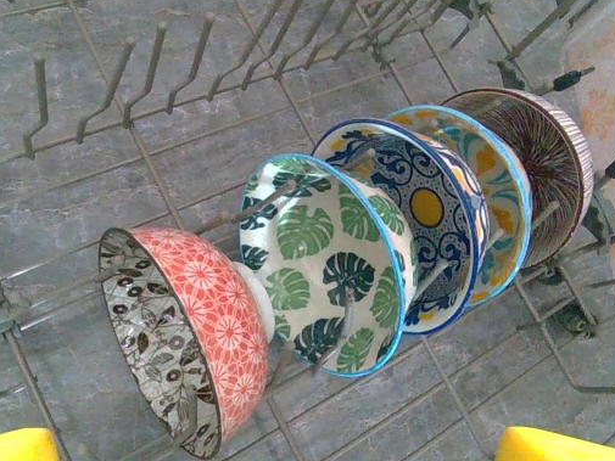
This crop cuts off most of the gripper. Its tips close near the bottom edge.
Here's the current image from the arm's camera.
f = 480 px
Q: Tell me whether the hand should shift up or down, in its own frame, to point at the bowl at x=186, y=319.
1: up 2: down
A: 2
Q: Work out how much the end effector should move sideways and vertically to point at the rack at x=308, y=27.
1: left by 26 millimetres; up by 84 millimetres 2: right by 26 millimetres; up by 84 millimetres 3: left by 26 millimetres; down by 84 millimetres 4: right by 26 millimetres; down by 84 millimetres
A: 2
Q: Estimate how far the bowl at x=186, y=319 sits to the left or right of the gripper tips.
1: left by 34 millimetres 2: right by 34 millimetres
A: 1
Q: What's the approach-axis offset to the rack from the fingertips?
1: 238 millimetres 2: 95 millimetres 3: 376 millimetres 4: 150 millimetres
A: 3
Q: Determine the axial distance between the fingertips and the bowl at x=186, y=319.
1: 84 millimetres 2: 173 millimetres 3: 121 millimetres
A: 1
